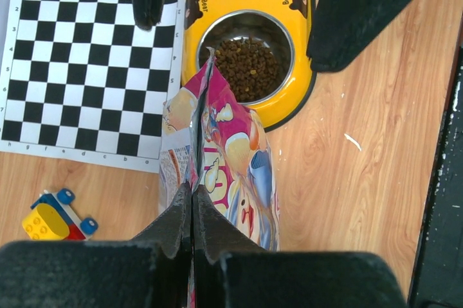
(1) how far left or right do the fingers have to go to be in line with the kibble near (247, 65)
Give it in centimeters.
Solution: 7.9 cm to the right
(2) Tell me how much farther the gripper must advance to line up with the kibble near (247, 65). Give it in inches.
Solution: 11.3 in
